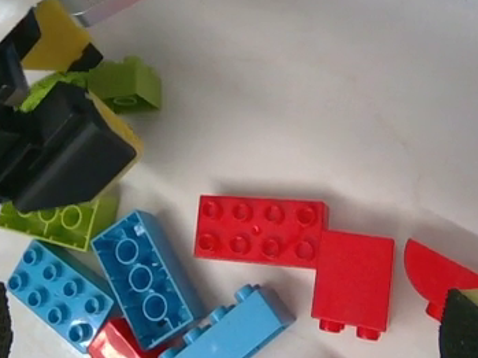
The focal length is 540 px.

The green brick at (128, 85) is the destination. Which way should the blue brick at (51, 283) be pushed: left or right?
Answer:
right
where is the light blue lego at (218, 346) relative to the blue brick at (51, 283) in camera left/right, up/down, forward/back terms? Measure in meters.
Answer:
right: 0.091, then down: 0.013, then back: 0.051
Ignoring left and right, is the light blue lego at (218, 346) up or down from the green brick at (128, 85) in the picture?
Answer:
down
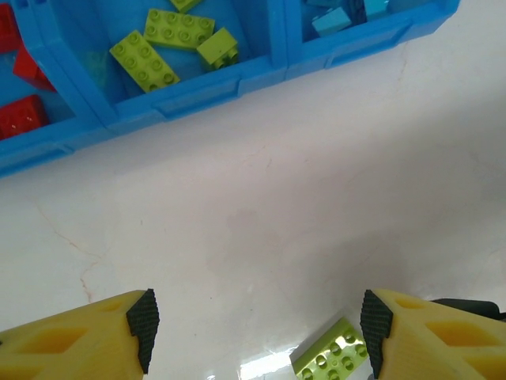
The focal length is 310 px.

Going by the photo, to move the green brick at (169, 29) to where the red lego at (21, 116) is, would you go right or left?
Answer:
left
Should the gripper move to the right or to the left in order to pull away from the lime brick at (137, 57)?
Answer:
right
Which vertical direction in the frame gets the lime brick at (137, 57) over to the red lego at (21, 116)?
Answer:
down
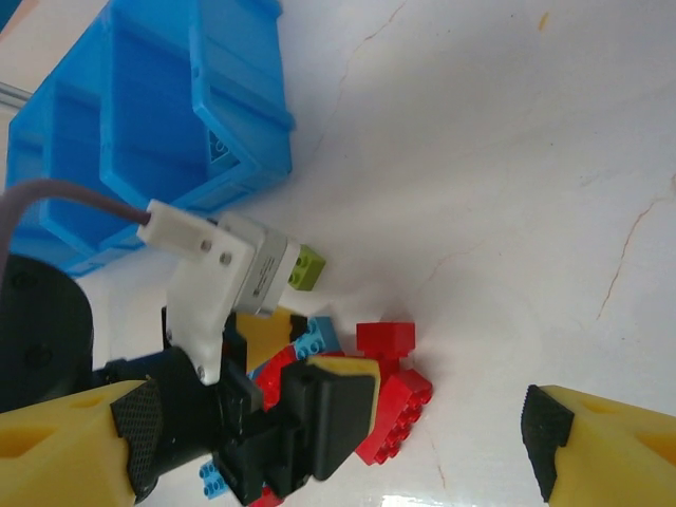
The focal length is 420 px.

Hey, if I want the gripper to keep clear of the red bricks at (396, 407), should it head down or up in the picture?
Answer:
up
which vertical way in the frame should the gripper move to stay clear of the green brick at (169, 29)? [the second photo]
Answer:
down
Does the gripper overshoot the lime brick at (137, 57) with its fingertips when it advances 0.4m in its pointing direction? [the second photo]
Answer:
yep
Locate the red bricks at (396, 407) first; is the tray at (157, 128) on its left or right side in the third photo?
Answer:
left
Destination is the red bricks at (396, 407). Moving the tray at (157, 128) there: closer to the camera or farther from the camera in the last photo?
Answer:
closer
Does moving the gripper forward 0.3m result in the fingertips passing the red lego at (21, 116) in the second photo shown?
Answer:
yep
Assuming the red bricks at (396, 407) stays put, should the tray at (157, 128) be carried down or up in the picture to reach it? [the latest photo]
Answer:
down
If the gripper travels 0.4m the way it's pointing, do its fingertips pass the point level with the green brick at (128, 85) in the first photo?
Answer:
yep
